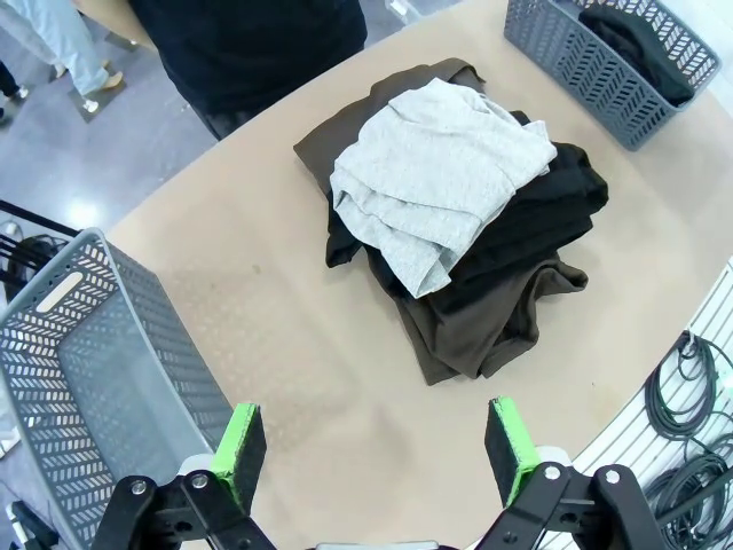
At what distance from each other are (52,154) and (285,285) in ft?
6.649

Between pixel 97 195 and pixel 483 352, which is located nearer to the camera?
pixel 483 352

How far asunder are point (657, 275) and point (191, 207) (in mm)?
623

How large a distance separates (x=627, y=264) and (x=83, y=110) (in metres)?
2.353

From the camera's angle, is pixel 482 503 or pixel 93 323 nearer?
pixel 482 503

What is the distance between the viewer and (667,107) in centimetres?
37.0

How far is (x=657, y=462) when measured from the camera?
51.7 centimetres

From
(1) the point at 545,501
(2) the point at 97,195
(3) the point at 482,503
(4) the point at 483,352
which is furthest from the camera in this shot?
(2) the point at 97,195

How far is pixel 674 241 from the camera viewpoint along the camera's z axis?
458mm

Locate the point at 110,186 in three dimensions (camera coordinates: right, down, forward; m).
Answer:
(-1.119, -0.404, 1.550)

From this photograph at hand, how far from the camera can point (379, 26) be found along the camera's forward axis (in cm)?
165.4

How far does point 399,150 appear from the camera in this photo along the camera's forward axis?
0.384 meters

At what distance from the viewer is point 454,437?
1.390 ft

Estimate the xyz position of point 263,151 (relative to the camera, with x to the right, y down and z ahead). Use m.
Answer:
(-0.134, -0.167, 0.521)

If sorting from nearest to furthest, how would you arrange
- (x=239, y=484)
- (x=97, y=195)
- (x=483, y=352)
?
(x=239, y=484), (x=483, y=352), (x=97, y=195)

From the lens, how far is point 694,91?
367 mm

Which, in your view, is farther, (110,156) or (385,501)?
(110,156)

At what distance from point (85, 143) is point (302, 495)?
1.992 m

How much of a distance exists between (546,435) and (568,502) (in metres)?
0.386

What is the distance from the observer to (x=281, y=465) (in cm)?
42.7

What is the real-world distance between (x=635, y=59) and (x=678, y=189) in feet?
0.692

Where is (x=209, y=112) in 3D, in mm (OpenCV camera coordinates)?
(-281, -298, 670)

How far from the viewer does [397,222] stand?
365mm
